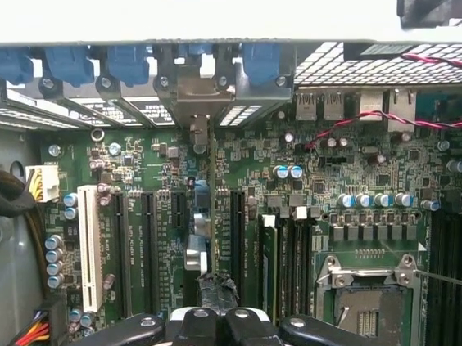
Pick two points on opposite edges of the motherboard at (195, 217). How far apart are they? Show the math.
Physical size ≈ 27.4 cm
Opposite edges: (45, 210), (430, 230)
Size in pixels = sqrt((430 - 45)^2 + (230 - 210)^2) = 386 px
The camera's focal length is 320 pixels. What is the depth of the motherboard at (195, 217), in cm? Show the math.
Distance from the camera = focal length * physical size / size in pixels = 320 * 27.4 / 386 = 22.7 cm
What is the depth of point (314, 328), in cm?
9.9
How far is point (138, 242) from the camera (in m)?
0.228
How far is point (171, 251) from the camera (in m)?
0.229
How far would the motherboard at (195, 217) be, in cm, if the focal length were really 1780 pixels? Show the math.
Distance from the camera = focal length * physical size / size in pixels = 1780 * 27.4 / 386 = 126.4 cm
